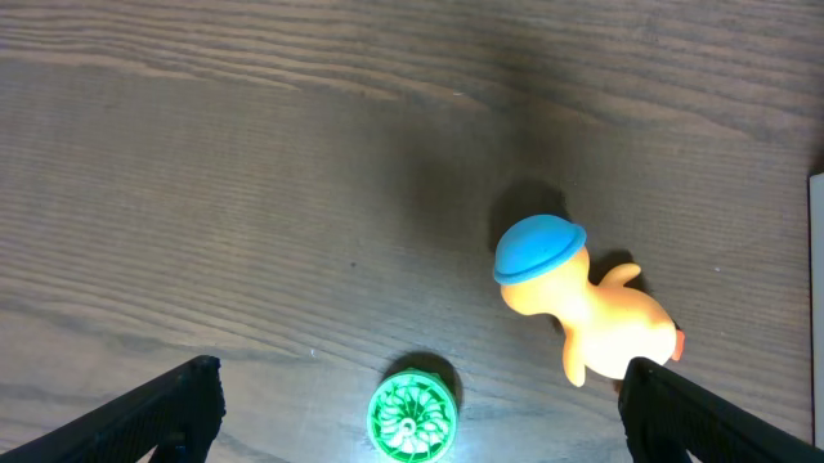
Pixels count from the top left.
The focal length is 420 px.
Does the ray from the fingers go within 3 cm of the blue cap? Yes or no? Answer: No
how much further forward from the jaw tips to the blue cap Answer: About 12.0 cm
